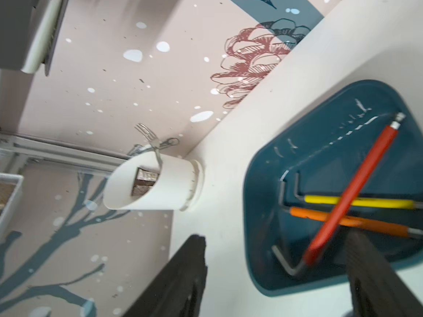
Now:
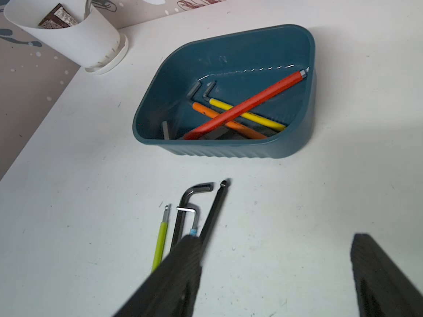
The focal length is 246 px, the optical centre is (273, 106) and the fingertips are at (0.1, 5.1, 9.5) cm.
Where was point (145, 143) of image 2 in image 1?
[273, 295]
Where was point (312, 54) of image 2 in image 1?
[396, 97]
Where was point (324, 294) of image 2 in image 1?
out of view
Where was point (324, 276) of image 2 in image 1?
out of view
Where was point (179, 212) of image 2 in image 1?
out of view
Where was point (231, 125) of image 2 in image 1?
[347, 222]
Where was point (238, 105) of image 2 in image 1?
[343, 194]
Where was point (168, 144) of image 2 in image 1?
[298, 291]
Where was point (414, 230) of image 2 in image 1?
out of view
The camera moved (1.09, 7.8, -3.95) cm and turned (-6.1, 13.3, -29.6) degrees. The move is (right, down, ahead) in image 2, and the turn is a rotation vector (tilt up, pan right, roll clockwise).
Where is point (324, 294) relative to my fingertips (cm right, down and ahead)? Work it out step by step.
Match in image 1: out of view, so can't triangulate
Depth by eye ~ 21.5 cm
Right of the camera ~ 4.5 cm
Down from the camera ~ 15.4 cm
From the fingertips = (right, down, depth) - fingertips = (4.5, 15.4, 21.5) - (0.1, 5.1, 9.5) = (4.4, 10.3, 12.0) cm
Would the fingertips close on that exact spot? no
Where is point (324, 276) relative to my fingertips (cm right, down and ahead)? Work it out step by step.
Match in image 1: out of view, so can't triangulate
Depth by eye ~ 22.2 cm
Right of the camera ~ 4.6 cm
Down from the camera ~ 14.4 cm
From the fingertips = (right, down, depth) - fingertips = (4.6, 14.4, 22.2) - (0.1, 5.1, 9.5) = (4.5, 9.3, 12.7) cm
Would the fingertips close on that exact spot? no
